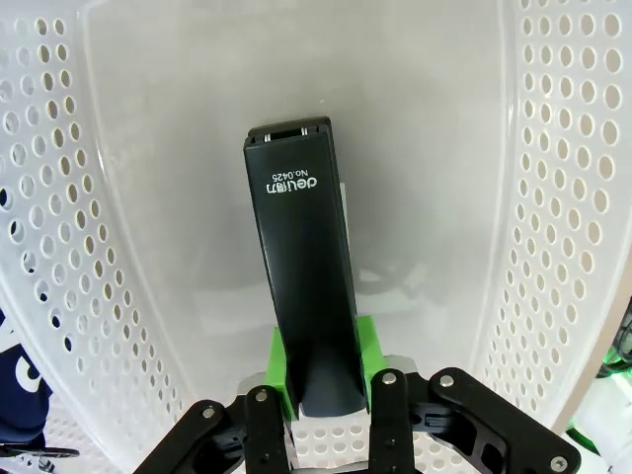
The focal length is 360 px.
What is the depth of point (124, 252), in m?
0.159
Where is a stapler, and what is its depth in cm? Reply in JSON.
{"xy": [301, 297], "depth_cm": 11.9}
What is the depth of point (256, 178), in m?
0.111
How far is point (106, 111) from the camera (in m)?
0.130
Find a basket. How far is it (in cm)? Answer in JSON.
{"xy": [553, 197], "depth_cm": 12.2}
